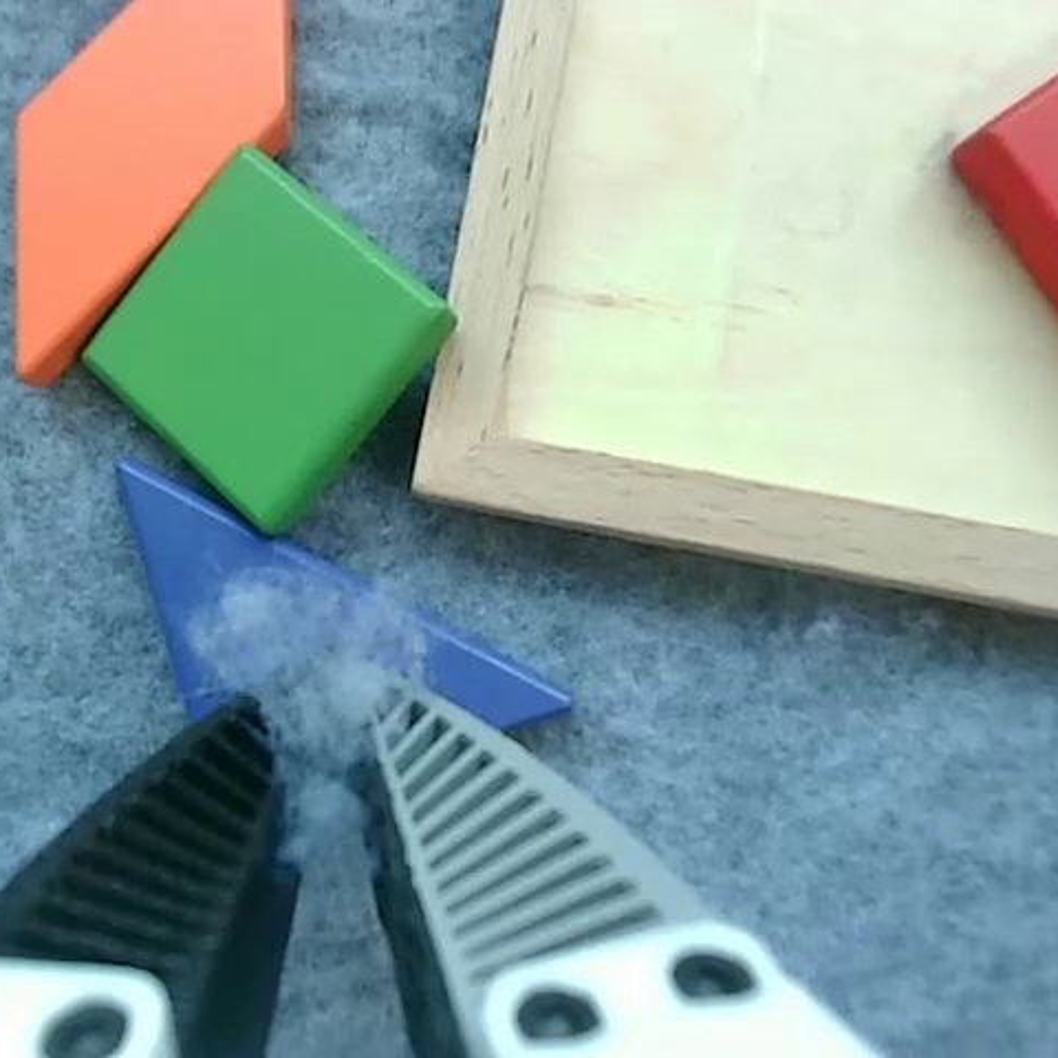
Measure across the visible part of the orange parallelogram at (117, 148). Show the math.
Real size: about 2.6 cm
Edge pixels: (51, 81), (184, 215)
Size in pixels = sqrt((184 - 51)^2 + (215 - 81)^2) = 189 px
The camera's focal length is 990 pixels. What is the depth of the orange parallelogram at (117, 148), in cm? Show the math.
Depth = focal length * real size / size in pixels = 990 * 2.6 / 189 = 13.6 cm
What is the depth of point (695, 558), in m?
0.130
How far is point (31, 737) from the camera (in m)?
0.131
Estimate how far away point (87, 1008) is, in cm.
6.9
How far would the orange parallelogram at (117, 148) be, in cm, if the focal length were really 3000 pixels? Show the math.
Depth = focal length * real size / size in pixels = 3000 * 2.6 / 189 = 41.3 cm
